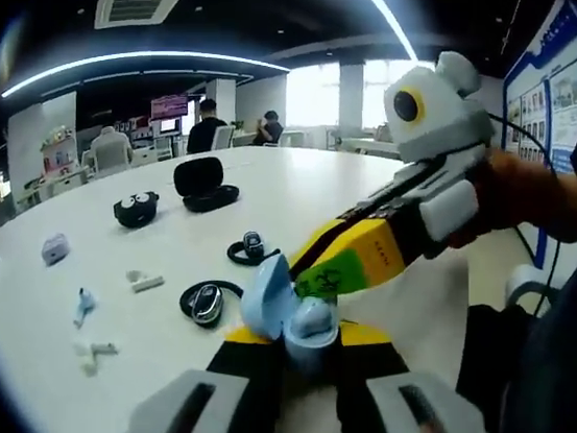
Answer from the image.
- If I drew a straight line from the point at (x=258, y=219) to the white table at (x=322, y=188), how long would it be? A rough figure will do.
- That's roughly 165 mm.
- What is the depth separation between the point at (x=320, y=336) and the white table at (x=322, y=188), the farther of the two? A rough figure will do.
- The gap is 313 mm.
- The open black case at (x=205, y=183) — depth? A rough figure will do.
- I'd estimate 334 mm.
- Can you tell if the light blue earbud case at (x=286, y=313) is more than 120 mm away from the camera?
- no
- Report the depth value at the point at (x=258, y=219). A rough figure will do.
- 270 mm, roughly.
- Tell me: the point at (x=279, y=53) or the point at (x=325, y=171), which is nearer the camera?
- The point at (x=325, y=171) is nearer.
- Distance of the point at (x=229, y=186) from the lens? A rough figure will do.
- About 359 mm from the camera.
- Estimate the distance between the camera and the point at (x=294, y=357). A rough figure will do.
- Its depth is about 77 mm.
